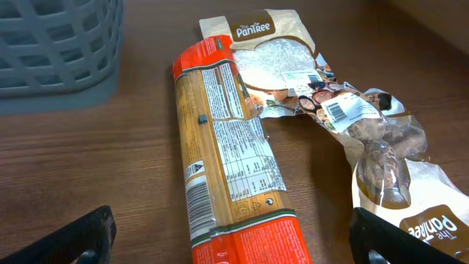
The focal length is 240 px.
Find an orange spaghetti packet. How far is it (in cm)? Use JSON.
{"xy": [231, 169], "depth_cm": 19.3}
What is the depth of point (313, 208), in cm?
22.4
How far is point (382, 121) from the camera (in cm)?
24.3
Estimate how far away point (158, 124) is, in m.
0.277
